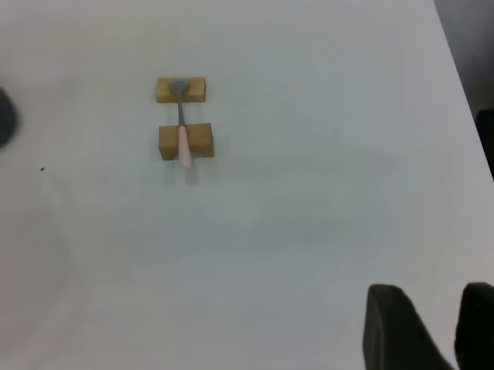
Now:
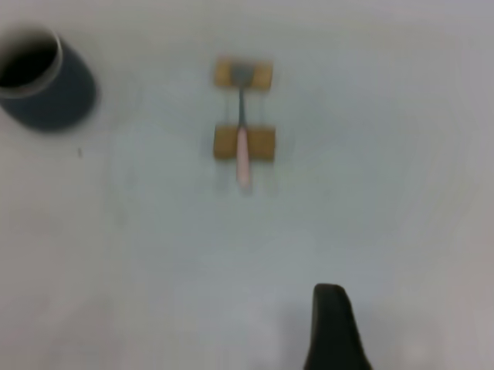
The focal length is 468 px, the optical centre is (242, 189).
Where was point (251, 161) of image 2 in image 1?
[192, 153]
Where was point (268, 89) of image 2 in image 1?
[203, 101]
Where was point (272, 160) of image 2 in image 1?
[212, 155]
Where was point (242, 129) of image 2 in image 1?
[182, 125]
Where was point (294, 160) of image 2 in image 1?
[231, 152]
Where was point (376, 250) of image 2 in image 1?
[310, 214]
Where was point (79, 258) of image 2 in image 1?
[39, 252]
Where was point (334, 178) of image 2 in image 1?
[267, 162]
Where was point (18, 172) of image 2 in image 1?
out of view
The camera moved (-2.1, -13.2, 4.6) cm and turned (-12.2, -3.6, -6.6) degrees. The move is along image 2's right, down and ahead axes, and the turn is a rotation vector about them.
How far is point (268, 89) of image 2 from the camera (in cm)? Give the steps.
Match in image 1: (203, 101)
Lens distortion: small
Corrected for the turn = (203, 101) rotated by (12.2, 3.6, 6.6) degrees = (248, -10)
Parallax in y = -10 - 89 = -99 px
Pixels from centre = -10 - 189 = -199 px
Depth = (focal length * move down - pixels from centre * move ahead) / parallax = (468 * (-13.2) - (-199) * 4.6) / (-99) = (-6177.6 - (-915.4)) / (-99) = -5262.2 / (-99) = 53.2 cm
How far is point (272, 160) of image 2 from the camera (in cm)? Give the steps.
Match in image 1: (212, 155)
Lens distortion: small
Corrected for the turn = (212, 155) rotated by (12.2, 3.6, 6.6) degrees = (251, 50)
Parallax in y = 50 - 160 = -110 px
Pixels from centre = 50 - 189 = -139 px
Depth = (focal length * move down - pixels from centre * move ahead) / parallax = (468 * (-13.2) - (-139) * 4.6) / (-110) = (-6177.6 - (-639.4)) / (-110) = -5538.2 / (-110) = 50.3 cm
